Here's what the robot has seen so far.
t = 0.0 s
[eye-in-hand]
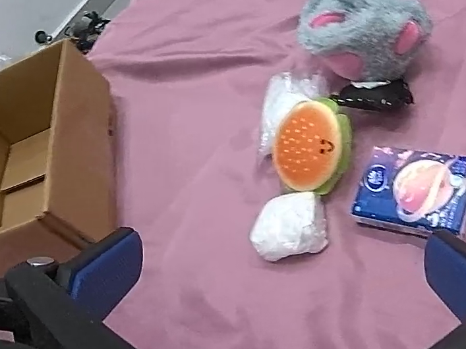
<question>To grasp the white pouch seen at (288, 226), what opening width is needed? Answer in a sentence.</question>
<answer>I'd say 0.051 meters.</answer>
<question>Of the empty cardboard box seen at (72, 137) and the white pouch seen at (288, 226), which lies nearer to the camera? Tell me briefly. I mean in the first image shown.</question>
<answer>The white pouch.</answer>
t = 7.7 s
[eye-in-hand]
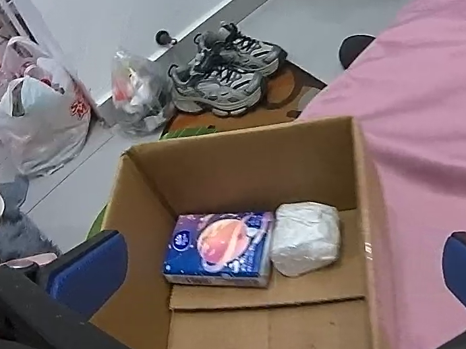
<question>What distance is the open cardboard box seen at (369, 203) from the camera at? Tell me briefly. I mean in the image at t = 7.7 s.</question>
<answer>Approximately 0.244 meters.</answer>
